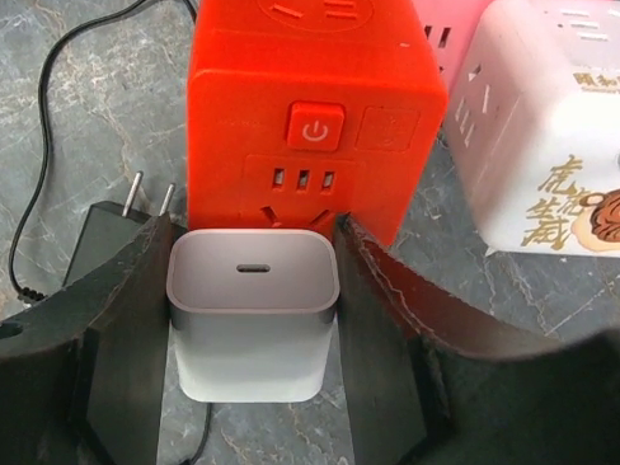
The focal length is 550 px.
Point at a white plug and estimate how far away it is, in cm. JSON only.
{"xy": [606, 128], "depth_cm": 12.7}
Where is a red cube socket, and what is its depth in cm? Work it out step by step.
Location: (318, 99)
Opposite edges: (189, 91), (444, 111)
Size in pixels = √((444 - 189)² + (111 - 91)²) = 256 px
True size ≈ 5.8 cm
Depth = focal length · true size / size in pixels = 550 · 5.8 / 256 = 12.5 cm
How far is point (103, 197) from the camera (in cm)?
21.3
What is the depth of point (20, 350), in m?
0.06
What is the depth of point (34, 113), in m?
0.21
